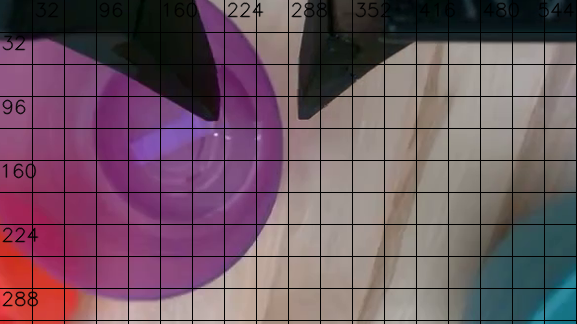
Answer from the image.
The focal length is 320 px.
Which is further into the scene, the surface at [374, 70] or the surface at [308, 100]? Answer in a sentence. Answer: For the surface at [374, 70] versus the surface at [308, 100], the deeper object is the surface at [374, 70].
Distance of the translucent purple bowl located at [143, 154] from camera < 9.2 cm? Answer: no
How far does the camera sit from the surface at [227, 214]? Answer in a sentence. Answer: Measured from the camera, the surface at [227, 214] is 14 cm away.
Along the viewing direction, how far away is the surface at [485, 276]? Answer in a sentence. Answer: By my estimate, the surface at [485, 276] is 11 cm from the camera.
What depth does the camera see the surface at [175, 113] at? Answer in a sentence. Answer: The surface at [175, 113] is at a depth of 14 cm.
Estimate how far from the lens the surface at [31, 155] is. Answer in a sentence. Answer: In this image, the depth of the surface at [31, 155] is roughly 13 cm.
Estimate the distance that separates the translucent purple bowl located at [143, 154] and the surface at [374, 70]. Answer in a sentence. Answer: The distance from the translucent purple bowl located at [143, 154] to the surface at [374, 70] is 11 cm.
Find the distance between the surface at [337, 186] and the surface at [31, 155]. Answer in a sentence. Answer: The surface at [31, 155] lies at a distance from the surface at [337, 186] of about 13 cm.
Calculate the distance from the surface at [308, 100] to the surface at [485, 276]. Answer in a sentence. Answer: From the surface at [308, 100] to the surface at [485, 276] it is 9 cm.
